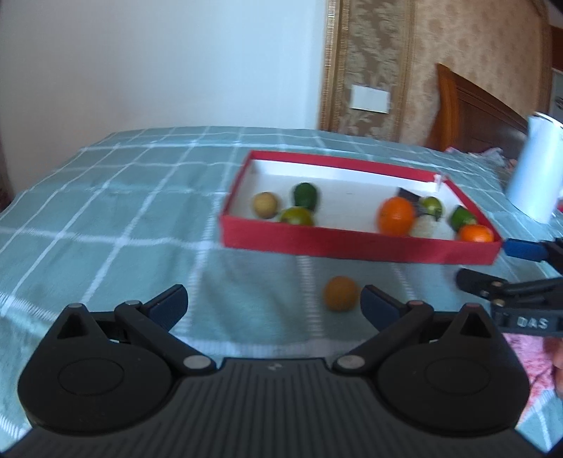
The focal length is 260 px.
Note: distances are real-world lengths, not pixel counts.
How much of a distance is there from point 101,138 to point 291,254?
0.84 meters

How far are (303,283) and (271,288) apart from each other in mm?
26

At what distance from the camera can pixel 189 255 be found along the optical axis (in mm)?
222

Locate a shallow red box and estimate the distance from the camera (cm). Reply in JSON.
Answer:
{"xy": [352, 248], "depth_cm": 22.2}

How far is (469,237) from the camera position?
0.756ft

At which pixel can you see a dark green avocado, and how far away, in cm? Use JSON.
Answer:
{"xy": [305, 196], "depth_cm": 27.6}

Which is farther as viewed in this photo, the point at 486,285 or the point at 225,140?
the point at 225,140

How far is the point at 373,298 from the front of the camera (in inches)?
4.68

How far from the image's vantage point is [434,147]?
103.9cm

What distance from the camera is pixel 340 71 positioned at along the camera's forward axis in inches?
29.89

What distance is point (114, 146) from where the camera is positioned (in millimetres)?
488

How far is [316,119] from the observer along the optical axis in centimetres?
85.2

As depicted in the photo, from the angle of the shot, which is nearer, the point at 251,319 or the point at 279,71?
the point at 251,319

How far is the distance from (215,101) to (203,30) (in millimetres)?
258

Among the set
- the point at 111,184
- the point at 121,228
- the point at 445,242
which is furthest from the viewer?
the point at 111,184

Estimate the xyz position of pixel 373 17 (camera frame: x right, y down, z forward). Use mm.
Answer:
(357, -738, 676)

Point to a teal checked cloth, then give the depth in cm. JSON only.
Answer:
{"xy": [123, 211], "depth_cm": 27.3}

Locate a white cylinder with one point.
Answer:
[537, 169]

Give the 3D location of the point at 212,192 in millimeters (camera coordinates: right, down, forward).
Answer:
(-78, -38, 324)

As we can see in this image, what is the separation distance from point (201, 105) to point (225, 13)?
1.088ft

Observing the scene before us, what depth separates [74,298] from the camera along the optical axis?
0.16 meters
